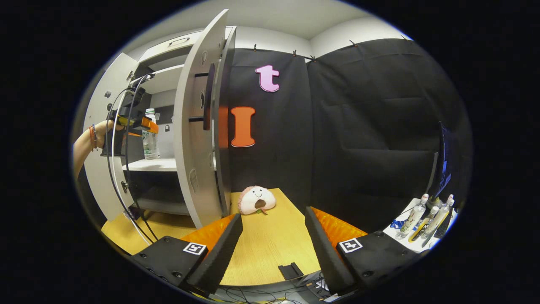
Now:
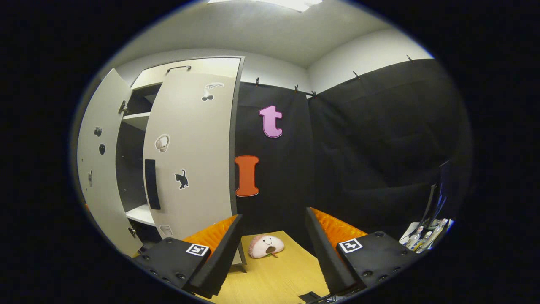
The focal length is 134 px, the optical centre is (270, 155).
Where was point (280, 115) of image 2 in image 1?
[277, 73]
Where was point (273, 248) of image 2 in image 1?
[263, 202]
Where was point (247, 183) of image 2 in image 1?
[243, 134]
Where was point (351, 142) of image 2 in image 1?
[349, 100]
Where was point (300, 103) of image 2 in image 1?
[298, 64]
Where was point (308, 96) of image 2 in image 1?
[307, 60]
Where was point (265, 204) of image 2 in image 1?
[260, 155]
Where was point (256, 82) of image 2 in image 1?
[254, 47]
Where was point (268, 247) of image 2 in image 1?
[257, 200]
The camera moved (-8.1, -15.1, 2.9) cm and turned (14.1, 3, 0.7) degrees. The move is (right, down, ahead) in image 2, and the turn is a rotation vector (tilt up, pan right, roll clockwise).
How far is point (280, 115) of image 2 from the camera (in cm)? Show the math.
Same point in image 1: (277, 73)
Lens distortion: too large to triangulate
Estimated depth: about 105.4 cm
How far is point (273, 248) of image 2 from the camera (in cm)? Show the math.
Same point in image 1: (263, 202)
Lens distortion: too large to triangulate
Estimated depth: about 61.0 cm
